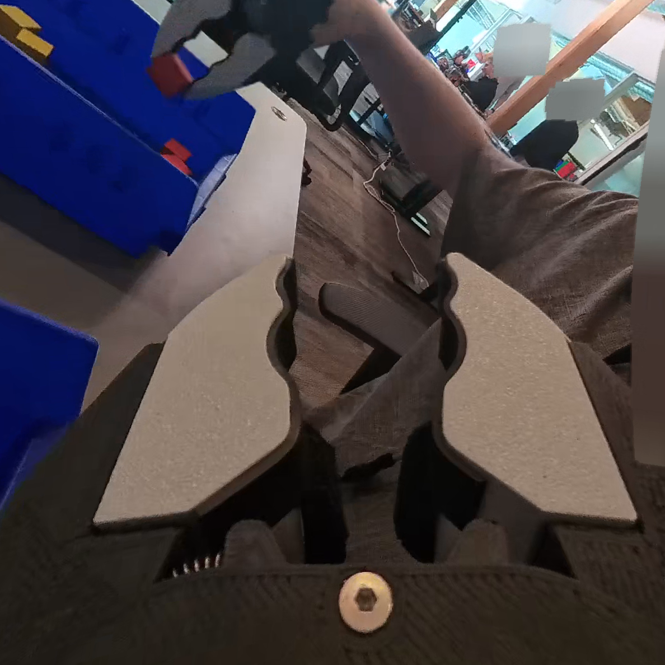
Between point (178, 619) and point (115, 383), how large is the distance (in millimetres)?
47

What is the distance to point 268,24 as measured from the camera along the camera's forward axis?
0.349 meters

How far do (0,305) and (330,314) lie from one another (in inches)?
16.73

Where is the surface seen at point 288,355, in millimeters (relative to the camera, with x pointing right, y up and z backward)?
(-9, -4, -105)

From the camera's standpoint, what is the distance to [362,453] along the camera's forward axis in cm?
41.9

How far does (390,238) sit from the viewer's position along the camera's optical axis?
2981 mm

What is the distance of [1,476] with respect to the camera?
0.229 meters

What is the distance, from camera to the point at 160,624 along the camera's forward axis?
53 millimetres

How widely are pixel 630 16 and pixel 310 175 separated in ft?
10.205

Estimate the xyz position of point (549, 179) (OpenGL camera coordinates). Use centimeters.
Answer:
(23.4, 16.5, -45.0)

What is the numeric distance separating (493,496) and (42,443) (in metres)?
0.226

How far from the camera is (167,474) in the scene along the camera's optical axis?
0.072m

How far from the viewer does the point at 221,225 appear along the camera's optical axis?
50.5 cm

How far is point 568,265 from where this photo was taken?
1.217 feet

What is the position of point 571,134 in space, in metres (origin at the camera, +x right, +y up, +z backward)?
(1.640, 1.363, -2.830)

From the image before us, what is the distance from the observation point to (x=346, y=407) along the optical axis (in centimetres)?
50.8
